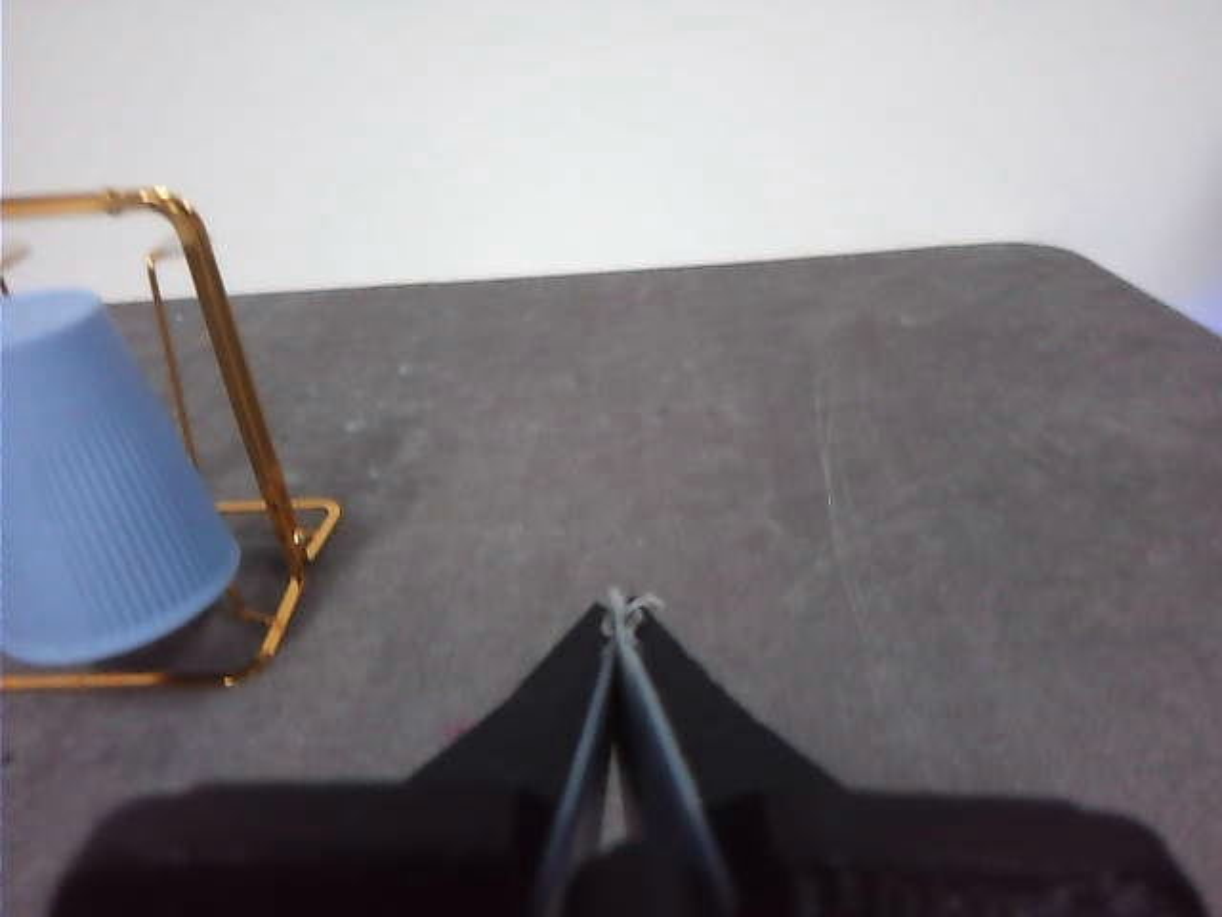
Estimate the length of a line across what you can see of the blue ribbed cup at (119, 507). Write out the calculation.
Physical span ≈ 10.5 cm
Edge pixels: (119, 335), (119, 652)
Span in the image = 652 − 335 = 317 px
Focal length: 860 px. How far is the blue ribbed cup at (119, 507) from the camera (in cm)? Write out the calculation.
Distance from the camera = focal length × physical span ÷ span in the image = 860 × 10.5 ÷ 317 = 28.5 cm
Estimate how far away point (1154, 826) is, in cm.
25.6
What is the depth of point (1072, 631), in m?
0.329
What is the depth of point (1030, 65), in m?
0.684
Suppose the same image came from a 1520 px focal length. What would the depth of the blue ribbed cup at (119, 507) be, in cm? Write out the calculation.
Distance from the camera = focal length × physical span ÷ span in the image = 1520 × 10.5 ÷ 317 = 50.3 cm
